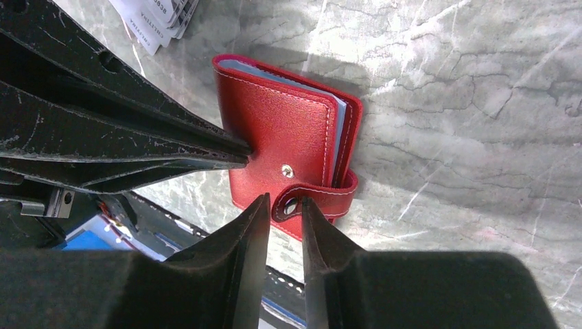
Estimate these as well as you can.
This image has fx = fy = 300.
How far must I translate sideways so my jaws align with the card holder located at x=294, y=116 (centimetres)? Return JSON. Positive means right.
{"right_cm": 0.5}
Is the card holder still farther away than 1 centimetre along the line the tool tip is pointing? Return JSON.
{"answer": true}
